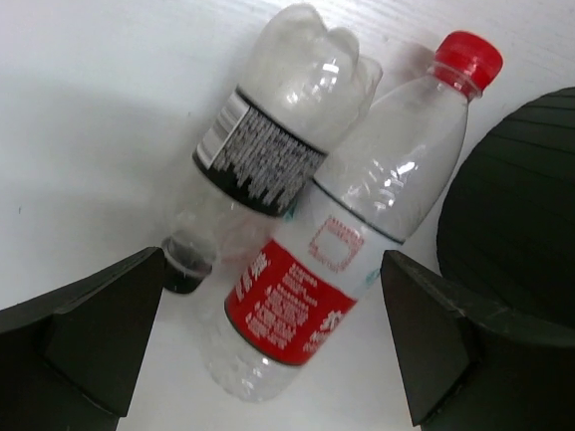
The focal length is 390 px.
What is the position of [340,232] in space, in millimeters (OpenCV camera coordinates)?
(26, 8, 191)

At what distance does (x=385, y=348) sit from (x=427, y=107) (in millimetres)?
191

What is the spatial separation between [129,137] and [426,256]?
210 millimetres

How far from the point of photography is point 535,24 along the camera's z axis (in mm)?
229

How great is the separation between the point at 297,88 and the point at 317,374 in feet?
0.736

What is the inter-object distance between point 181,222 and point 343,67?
0.104 metres

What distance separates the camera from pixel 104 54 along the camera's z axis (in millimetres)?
197

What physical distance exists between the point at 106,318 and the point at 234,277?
156 mm

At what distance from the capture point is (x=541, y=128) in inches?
8.77

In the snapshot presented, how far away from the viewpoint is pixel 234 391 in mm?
219

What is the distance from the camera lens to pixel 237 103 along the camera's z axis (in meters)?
0.174

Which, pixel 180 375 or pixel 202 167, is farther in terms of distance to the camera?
pixel 180 375

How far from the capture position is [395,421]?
0.338 meters

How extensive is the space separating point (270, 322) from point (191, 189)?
0.079m

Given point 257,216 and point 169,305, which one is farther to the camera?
point 169,305

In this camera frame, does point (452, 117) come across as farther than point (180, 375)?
No

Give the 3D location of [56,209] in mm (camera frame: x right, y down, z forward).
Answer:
(-133, -3, 222)

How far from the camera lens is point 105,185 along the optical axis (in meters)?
0.221

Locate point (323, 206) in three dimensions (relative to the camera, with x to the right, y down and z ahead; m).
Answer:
(0.018, -0.004, 0.195)

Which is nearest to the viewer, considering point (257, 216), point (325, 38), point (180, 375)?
point (325, 38)

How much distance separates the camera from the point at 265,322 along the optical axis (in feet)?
0.671

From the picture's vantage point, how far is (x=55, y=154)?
0.211 m

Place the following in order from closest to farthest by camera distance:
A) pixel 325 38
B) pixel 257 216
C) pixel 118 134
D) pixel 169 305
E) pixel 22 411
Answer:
pixel 22 411, pixel 325 38, pixel 257 216, pixel 118 134, pixel 169 305
